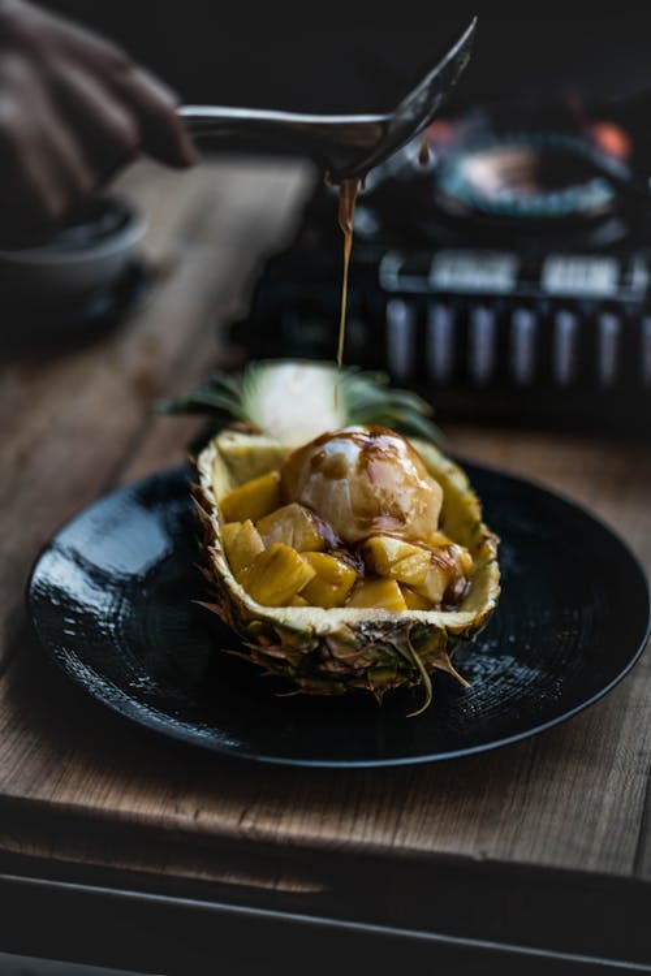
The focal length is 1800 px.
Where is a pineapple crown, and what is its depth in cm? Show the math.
Pixel: (307, 401)
Opposite edges: (159, 401), (432, 411)
Size in pixels = sqrt((432 - 159)^2 + (411 - 401)^2) = 273 px
Physical size ≈ 13.1 cm
Distance from the camera = focal length * physical size / size in pixels = 1800 * 13.1 / 273 = 86.4 cm
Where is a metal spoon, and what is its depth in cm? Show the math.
Pixel: (337, 132)
Opposite edges: (197, 137), (444, 100)
Size in pixels = sqrt((444 - 197)^2 + (137 - 100)^2) = 250 px
Physical size ≈ 10.9 cm
Distance from the camera = focal length * physical size / size in pixels = 1800 * 10.9 / 250 = 78.5 cm
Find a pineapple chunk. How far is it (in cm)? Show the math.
Pixel: (276, 575)
Opposite edges: (244, 587), (306, 564)
Size in pixels = sqrt((306 - 244)^2 + (587 - 564)^2) = 66 px
Physical size ≈ 2.6 cm
Distance from the camera = focal length * physical size / size in pixels = 1800 * 2.6 / 66 = 70.9 cm
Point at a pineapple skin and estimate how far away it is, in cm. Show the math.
Pixel: (344, 629)
Opposite edges: (206, 603), (495, 605)
Size in pixels = sqrt((495 - 206)^2 + (605 - 603)^2) = 289 px
Physical size ≈ 11.2 cm
Distance from the camera = focal length * physical size / size in pixels = 1800 * 11.2 / 289 = 69.8 cm
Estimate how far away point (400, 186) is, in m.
1.08
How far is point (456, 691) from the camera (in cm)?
71.8
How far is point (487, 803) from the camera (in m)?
0.69
